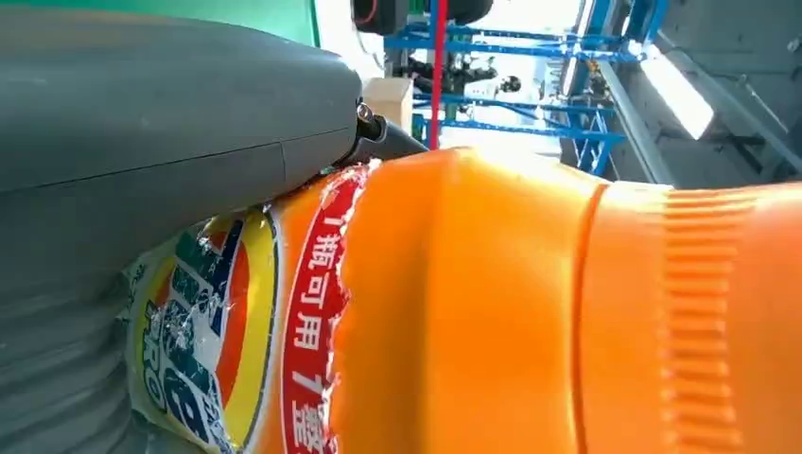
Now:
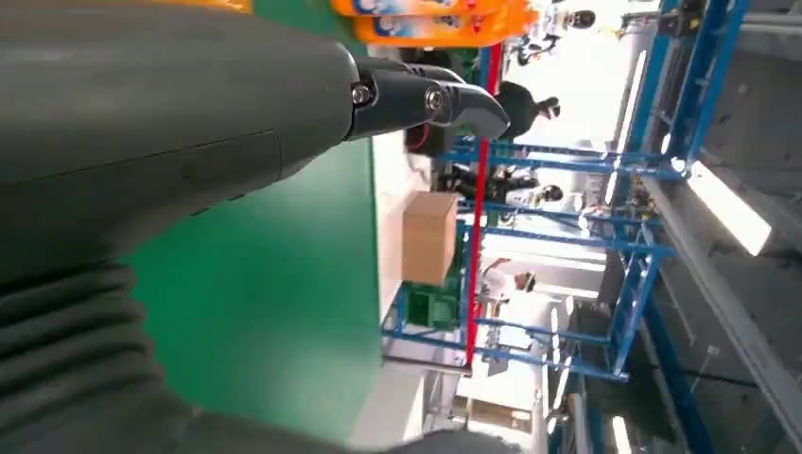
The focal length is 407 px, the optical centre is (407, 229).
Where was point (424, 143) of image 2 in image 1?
[373, 16]
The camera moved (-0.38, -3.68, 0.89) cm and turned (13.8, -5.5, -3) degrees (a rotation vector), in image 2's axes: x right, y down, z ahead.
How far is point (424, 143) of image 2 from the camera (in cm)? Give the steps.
Same point in image 1: (373, 16)
Lens distortion: small
Without the rotation = (373, 16) rotated by (-13.8, 5.5, 3) degrees = (421, 129)
Parallax in y = 129 − 143 = -14 px
Pixels from centre = 129 − 229 = -100 px
Depth = (focal length × move down − pixels from centre × move ahead) ÷ parallax = (407 × (-3.68) − (-100) × 0.89) ÷ (-14) = (-1497.76 − (-89)) ÷ (-14) = -1408.76 ÷ (-14) = 100.6 cm
